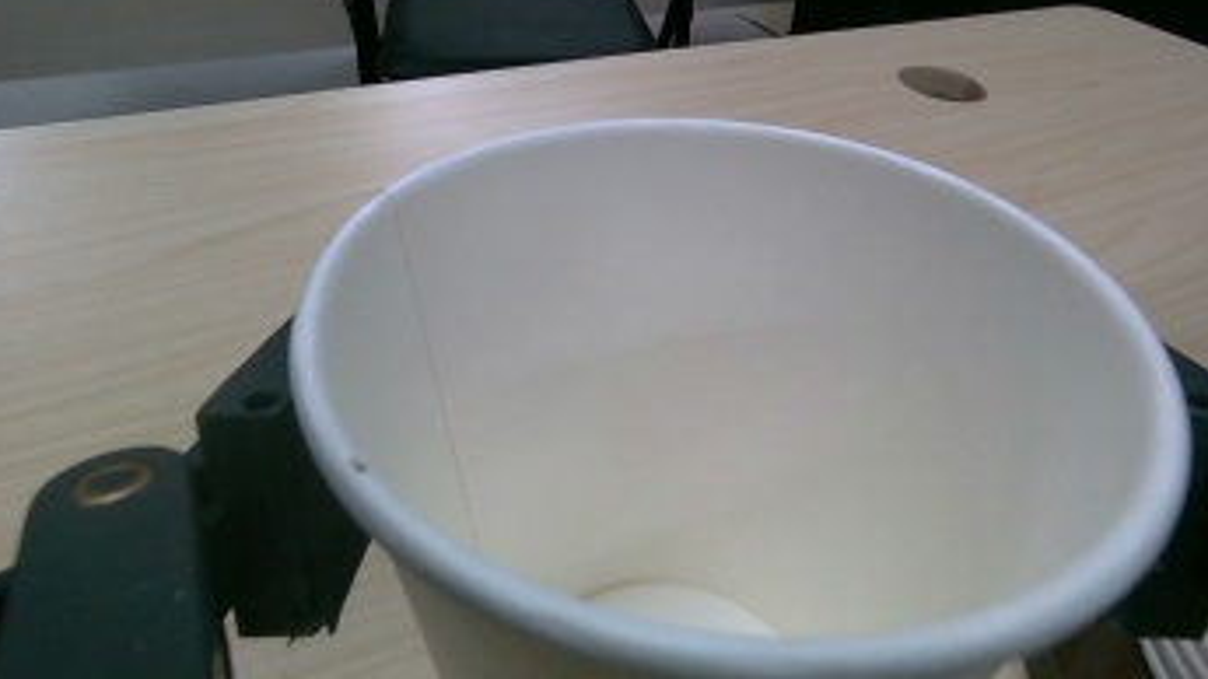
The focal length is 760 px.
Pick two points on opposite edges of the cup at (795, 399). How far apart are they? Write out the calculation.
Real size ~ 6.8 cm
Edge pixels: (295, 399), (1181, 399)
Size in the image = 1181 - 295 = 886 px
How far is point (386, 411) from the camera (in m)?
0.078
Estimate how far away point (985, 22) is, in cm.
52.6
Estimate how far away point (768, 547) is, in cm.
11.2
